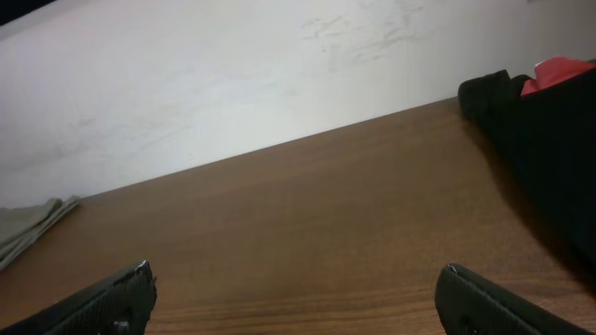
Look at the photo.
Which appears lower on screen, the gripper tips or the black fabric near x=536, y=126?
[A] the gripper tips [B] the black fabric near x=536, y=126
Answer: A
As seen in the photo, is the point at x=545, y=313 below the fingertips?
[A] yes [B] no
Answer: A
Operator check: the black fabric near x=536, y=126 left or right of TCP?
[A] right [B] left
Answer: A
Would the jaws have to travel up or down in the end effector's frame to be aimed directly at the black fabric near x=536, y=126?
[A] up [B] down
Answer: B
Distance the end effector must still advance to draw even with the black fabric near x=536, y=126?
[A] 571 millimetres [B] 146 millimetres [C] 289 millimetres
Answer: C
